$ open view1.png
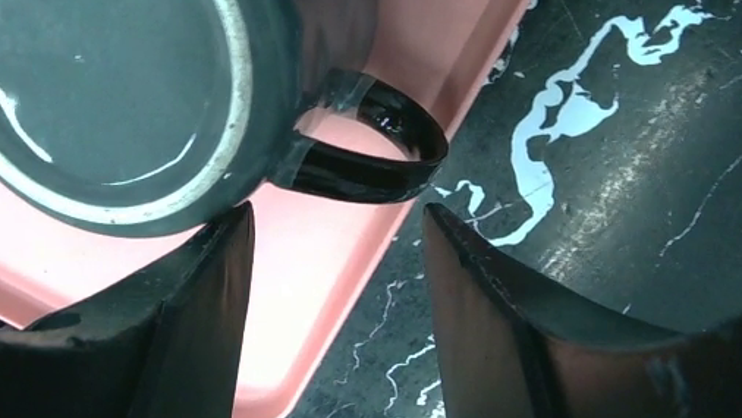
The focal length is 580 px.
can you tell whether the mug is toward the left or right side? left
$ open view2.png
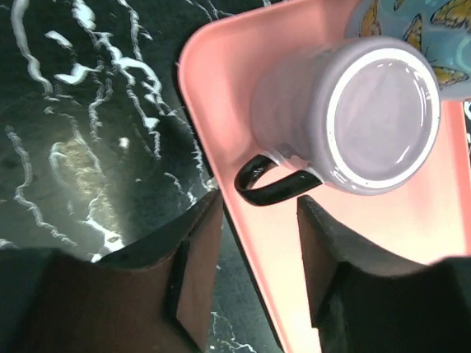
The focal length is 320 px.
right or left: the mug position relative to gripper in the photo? right
